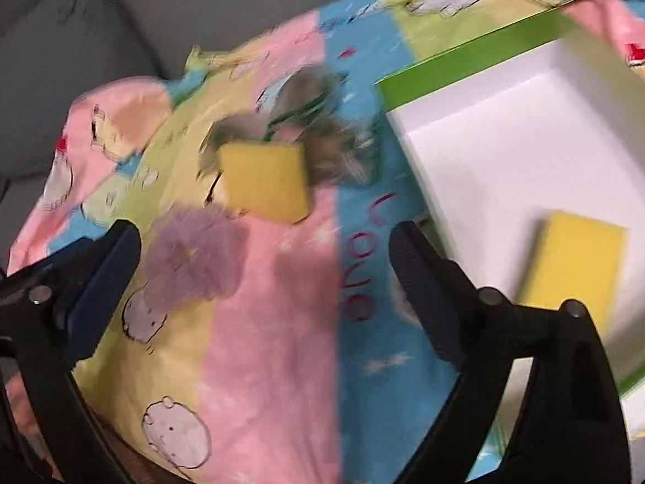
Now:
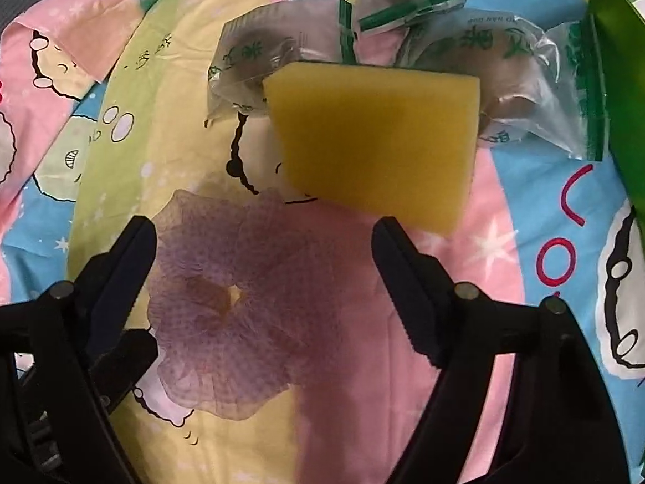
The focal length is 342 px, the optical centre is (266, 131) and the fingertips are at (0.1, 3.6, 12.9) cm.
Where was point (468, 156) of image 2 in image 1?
[301, 188]
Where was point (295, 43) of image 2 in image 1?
[240, 133]
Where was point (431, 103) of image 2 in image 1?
[282, 162]
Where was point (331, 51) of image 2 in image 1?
[258, 138]
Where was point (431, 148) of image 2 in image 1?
[283, 184]
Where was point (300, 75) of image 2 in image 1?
[230, 148]
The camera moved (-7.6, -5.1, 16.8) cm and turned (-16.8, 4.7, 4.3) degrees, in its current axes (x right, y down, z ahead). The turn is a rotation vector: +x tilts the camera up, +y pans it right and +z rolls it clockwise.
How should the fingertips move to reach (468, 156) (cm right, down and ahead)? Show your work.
In image 1: (301, 188)
Lens distortion: too large to triangulate
Estimated depth ≈ 11.3 cm
Right of the camera ≈ 7.6 cm
Down from the camera ≈ 1.0 cm
Offset = (right, down, depth) − fingertips = (7.6, 1.0, 11.3) − (0.1, 3.6, 12.9) = (7.5, -2.6, -1.6) cm
Between the fingers? no
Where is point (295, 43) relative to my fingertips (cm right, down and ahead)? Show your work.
In image 1: (240, 133)
Lens distortion: small
Without the rotation = (240, 133) rotated by (16.8, -4.7, -4.3) degrees = (206, 33)
Parallax in x = 206 − 295 = -89 px
Pixels from centre = 206 − 266 = -60 px
Depth = (focal length × move right − pixels from centre × move ahead) / parallax = (342 × (-7.6) − (-60) × 16.8) / (-89) = (-2599.2 − (-1008)) / (-89) = -1591.2 / (-89) = 17.9 cm
Right of the camera = (x − centre x) × depth / focal length = (295 − 266) × 17.9 / 342 = 1.5 cm
Down from the camera = (y − centre y) × depth / focal length = (43 − 131) × 17.9 / 342 = -4.6 cm
Offset = (right, down, depth) − fingertips = (1.5, -4.6, 17.9) − (0.1, 3.6, 12.9) = (1.4, -8.2, 5.0) cm
Between the fingers? no
